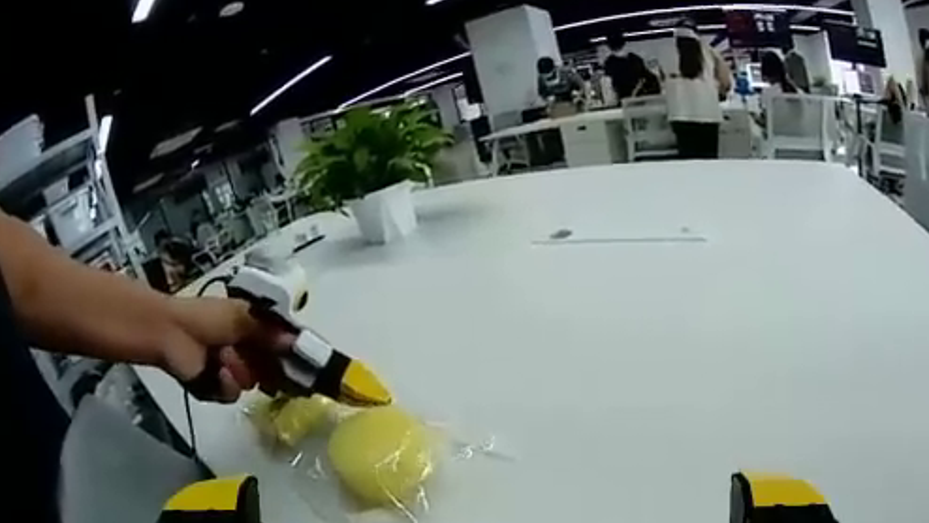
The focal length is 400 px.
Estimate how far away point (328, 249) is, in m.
1.052
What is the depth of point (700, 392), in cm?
28.7
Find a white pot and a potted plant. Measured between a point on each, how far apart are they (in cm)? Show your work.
White pot: at (386, 215), depth: about 87.2 cm
Potted plant: at (362, 168), depth: about 73.0 cm
Gap in the image plane: about 7.0 cm
Depth gap = 87.2 - 73.0 = 14.2 cm
Distance = sqrt(gap in the image plane^2 + depth gap^2) = sqrt(7.0^2 + 14.2^2) = 15.8 cm
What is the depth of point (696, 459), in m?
0.235
